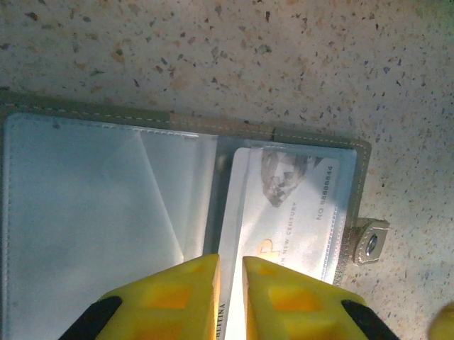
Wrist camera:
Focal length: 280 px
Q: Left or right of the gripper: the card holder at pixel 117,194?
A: left
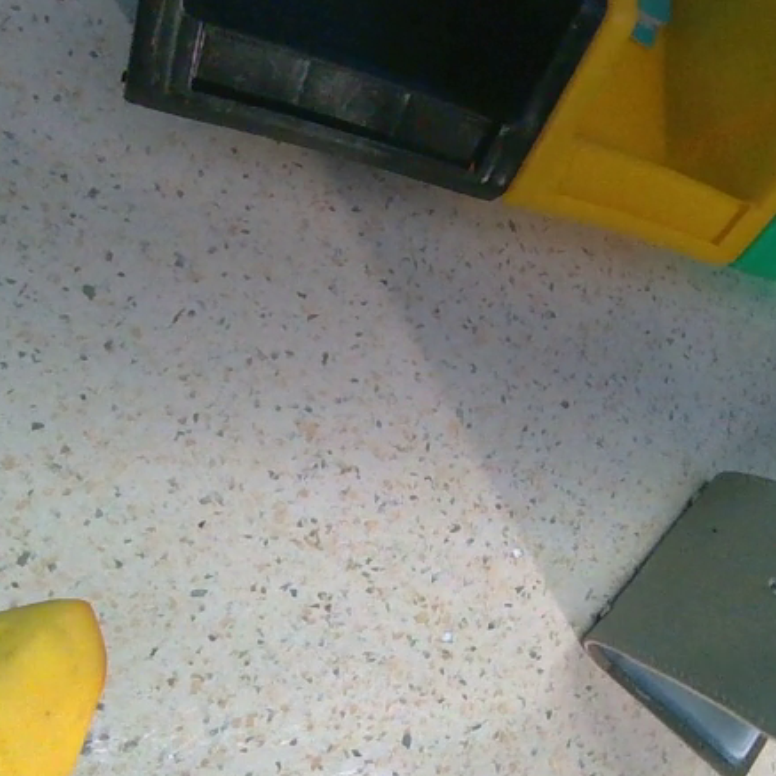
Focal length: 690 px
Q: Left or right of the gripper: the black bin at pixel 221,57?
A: left
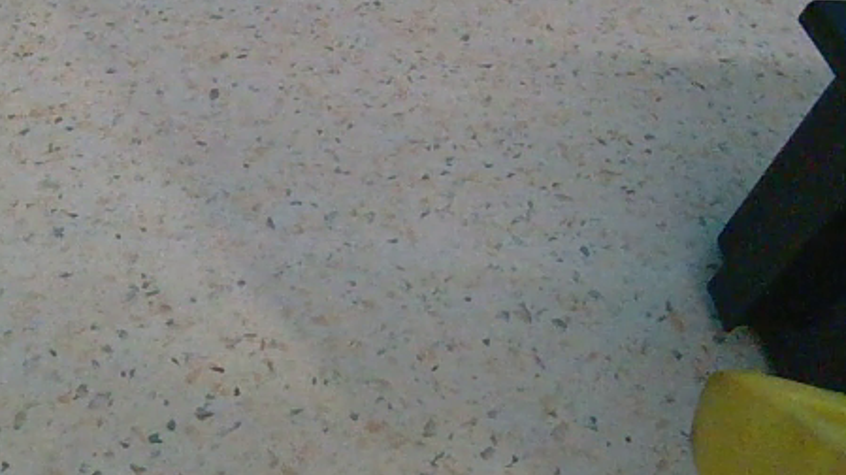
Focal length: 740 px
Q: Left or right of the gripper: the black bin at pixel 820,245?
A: right
